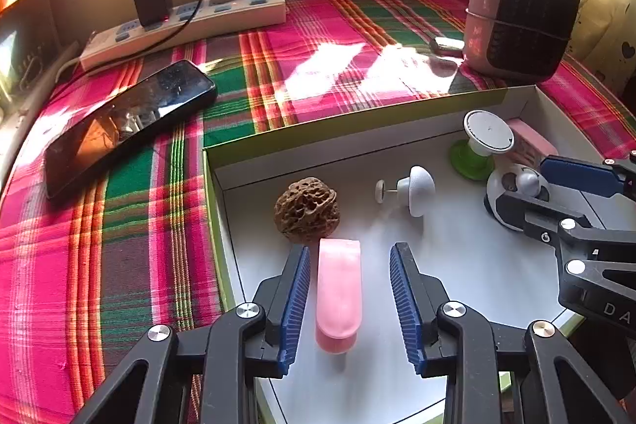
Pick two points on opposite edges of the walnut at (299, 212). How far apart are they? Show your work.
Physical span ≈ 3.0 cm
Endpoints: (275, 222), (336, 199)
Span in the image = √((336 − 275)² + (222 − 199)²) = 65 px
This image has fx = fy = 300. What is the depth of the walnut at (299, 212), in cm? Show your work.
Depth = focal length × physical span ÷ span in the image = 300 × 3.0 ÷ 65 = 13.8 cm
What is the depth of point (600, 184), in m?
0.130
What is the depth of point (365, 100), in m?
0.221
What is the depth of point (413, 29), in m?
0.323
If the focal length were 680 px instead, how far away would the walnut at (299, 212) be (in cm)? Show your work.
Depth = focal length × physical span ÷ span in the image = 680 × 3.0 ÷ 65 = 31.4 cm
